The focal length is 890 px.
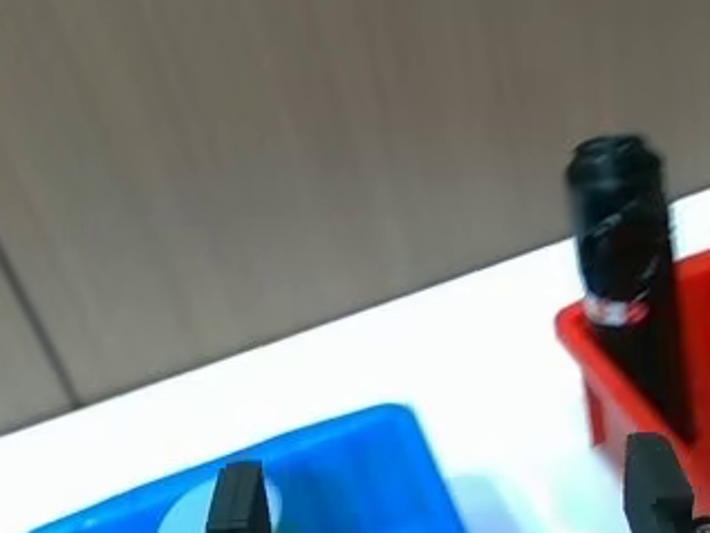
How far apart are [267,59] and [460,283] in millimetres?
201

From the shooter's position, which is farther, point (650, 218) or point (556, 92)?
point (556, 92)

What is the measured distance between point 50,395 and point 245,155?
0.639 feet

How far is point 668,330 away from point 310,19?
25.9 centimetres

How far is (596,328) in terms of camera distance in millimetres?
391

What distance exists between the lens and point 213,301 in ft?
1.849

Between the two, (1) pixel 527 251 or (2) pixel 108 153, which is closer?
(2) pixel 108 153

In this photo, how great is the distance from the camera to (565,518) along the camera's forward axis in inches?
16.30

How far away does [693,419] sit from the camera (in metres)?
0.420

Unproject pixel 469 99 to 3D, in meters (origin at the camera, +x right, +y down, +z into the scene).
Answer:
(0.071, -0.104, 0.541)

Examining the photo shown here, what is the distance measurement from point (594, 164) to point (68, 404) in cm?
37.5

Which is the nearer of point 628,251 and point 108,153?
point 628,251

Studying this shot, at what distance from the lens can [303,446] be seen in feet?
1.276

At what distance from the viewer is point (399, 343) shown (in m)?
0.557

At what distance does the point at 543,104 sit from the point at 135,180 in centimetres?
25.6

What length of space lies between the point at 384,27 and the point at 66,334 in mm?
266

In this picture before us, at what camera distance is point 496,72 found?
53.6cm

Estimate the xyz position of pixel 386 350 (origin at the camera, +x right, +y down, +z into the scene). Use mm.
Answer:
(20, 51, 553)

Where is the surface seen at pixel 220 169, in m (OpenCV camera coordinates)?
(-0.079, -0.058, 0.524)

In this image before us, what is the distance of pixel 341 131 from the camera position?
53.1 centimetres

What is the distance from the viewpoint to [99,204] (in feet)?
1.694

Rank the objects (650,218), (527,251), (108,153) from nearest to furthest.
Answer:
(650,218)
(108,153)
(527,251)

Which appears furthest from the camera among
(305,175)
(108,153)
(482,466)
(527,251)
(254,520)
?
(527,251)
